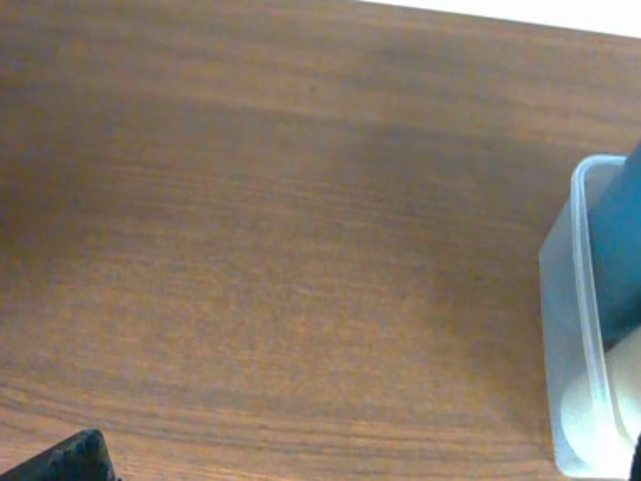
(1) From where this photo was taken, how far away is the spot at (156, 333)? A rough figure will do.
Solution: Approximately 37cm.
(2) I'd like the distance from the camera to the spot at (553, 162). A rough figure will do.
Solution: Looks like 43cm.
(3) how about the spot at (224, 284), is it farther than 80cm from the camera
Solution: no
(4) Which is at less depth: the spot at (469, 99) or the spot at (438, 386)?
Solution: The spot at (438, 386) is closest.
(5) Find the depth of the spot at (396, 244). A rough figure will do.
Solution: The spot at (396, 244) sits about 40cm away.
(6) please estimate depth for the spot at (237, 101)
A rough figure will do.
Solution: About 46cm.
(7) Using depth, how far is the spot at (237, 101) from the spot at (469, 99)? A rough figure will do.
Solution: About 20cm apart.
